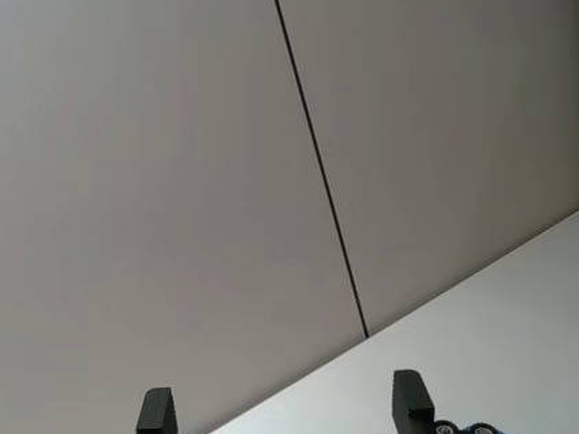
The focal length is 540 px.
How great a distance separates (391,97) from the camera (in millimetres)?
590

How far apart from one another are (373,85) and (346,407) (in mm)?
329

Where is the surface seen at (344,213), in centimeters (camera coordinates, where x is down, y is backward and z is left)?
(-0.4, -58.5, -5.9)

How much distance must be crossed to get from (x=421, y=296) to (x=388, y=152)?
0.186 m

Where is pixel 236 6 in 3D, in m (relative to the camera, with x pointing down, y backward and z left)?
(-0.194, -0.491, 0.048)

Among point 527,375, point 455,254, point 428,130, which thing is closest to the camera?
point 527,375

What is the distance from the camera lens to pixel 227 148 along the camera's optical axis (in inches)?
19.94

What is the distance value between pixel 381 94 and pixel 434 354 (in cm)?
27.7

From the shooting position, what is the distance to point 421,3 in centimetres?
58.8

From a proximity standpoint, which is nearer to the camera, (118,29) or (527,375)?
(118,29)

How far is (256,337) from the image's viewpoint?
55.3 centimetres

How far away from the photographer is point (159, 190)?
48.0 cm

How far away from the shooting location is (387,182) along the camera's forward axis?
60.6 cm

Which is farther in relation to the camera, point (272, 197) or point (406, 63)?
point (406, 63)

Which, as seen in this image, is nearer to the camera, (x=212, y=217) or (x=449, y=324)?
(x=212, y=217)

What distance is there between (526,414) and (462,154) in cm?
31.3

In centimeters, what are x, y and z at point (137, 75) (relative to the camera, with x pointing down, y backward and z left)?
(-12.1, -45.6, 13.1)

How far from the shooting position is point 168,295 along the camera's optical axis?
0.499 meters

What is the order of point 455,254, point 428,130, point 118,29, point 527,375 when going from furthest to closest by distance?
point 455,254 → point 428,130 → point 527,375 → point 118,29

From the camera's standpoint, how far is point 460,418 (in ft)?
1.524

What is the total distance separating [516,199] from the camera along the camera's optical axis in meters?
0.713

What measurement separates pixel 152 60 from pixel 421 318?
399mm

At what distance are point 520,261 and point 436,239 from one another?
119 mm
